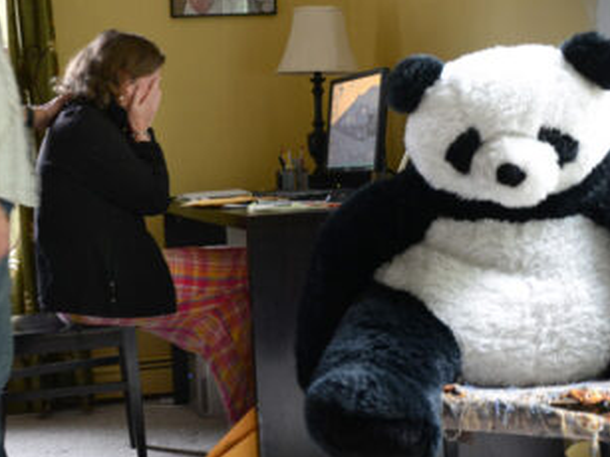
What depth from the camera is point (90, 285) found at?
213cm

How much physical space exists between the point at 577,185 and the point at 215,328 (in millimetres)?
943

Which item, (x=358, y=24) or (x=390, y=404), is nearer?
(x=390, y=404)

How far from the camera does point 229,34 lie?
10.9ft

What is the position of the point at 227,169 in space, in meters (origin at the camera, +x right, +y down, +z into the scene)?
(-0.27, -0.21, 3.36)

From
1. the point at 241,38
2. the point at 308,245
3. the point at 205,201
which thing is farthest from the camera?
the point at 241,38

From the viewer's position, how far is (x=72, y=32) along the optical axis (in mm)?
3183

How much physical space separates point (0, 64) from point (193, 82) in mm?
1591

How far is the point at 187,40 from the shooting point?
129 inches

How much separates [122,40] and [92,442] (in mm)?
1184

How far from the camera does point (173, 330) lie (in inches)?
88.1

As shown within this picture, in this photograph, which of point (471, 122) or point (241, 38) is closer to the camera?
point (471, 122)

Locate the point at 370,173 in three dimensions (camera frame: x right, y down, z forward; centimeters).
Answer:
(17, -15, 263)

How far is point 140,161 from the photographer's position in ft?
7.10

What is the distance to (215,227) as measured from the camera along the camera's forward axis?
307cm

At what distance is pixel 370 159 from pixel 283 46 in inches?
36.7

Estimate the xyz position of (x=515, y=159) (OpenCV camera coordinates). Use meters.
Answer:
(0.29, -0.10, 1.39)

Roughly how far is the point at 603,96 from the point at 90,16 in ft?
7.08

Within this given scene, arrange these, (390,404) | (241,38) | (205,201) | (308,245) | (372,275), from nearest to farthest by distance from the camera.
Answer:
(390,404) → (372,275) → (308,245) → (205,201) → (241,38)

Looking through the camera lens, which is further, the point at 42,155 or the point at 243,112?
the point at 243,112

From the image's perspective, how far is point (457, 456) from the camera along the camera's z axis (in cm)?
190

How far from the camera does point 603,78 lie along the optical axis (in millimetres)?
1441

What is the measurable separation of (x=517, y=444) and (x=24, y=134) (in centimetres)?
120
